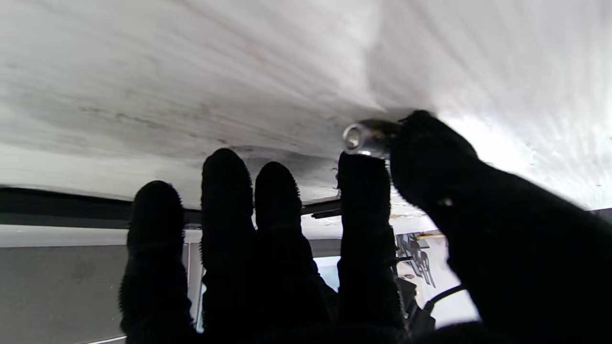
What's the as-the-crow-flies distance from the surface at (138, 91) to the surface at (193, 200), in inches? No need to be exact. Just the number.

5

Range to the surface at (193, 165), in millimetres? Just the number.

108

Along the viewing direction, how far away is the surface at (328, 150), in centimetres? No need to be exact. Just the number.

10

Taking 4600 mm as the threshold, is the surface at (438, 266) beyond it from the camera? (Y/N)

N.

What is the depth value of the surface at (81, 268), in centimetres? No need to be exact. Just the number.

41

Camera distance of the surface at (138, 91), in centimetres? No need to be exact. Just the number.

6

